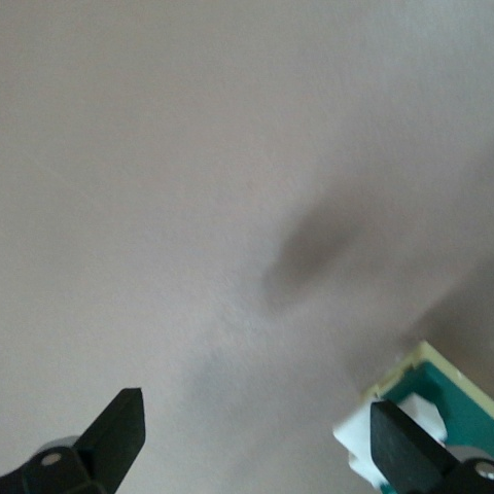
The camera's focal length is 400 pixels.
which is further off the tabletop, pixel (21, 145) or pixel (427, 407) Pixel (427, 407)
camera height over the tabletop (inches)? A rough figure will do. 7 inches
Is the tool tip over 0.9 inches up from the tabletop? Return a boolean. True
